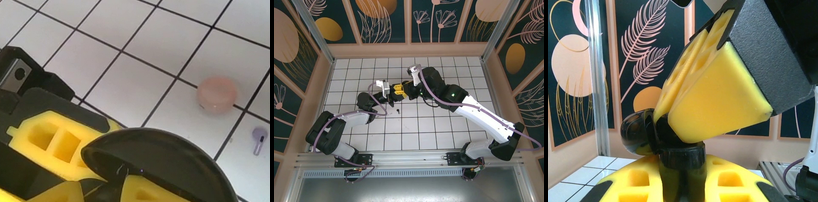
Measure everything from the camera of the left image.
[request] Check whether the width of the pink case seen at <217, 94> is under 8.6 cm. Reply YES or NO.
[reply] YES
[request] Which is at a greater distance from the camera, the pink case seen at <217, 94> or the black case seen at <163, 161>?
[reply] The pink case is further away.
